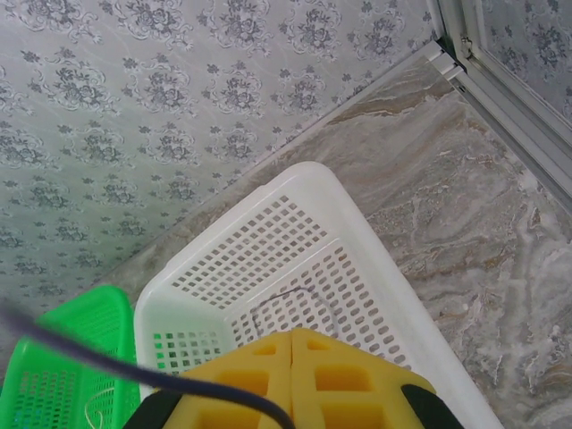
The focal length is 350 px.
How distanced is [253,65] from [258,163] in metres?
0.149

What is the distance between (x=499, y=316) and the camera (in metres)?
0.287

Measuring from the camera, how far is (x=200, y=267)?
0.373 meters

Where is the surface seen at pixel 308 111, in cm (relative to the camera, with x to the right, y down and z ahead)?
(3.0, -14.3, 48.1)

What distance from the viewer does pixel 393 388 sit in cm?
6.2

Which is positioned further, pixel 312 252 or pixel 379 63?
pixel 379 63

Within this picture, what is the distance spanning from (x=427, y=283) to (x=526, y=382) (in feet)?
0.337

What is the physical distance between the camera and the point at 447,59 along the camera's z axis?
1.369 feet

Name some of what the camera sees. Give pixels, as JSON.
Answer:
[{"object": "white basket", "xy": [354, 239]}]

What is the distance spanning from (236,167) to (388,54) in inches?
10.21

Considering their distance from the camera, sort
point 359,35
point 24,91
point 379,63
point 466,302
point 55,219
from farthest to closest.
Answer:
point 55,219, point 379,63, point 359,35, point 24,91, point 466,302

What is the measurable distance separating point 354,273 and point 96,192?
37.3 cm

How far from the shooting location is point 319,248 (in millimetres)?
390

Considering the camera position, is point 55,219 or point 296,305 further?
point 55,219

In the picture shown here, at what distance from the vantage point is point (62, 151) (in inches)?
16.59

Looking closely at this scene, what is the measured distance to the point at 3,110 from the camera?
363 mm

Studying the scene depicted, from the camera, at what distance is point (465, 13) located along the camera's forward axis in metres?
0.393

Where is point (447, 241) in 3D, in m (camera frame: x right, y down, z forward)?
(0.152, 0.025, 0.330)
